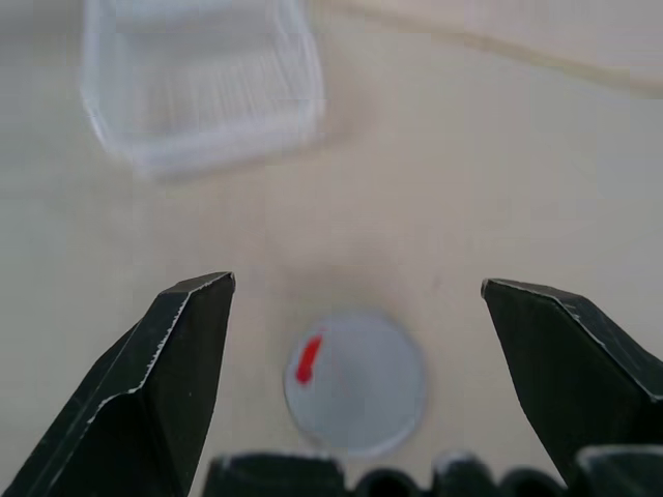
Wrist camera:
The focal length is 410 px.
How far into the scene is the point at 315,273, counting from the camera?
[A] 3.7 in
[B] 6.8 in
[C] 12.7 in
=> B
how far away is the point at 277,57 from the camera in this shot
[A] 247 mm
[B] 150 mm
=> A
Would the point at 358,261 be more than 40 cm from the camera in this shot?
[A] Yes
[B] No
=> B
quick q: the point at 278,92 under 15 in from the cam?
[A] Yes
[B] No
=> A
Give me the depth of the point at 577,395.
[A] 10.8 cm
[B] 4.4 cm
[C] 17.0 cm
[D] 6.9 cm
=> D
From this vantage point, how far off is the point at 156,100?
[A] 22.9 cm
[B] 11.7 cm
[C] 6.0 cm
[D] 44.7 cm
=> A
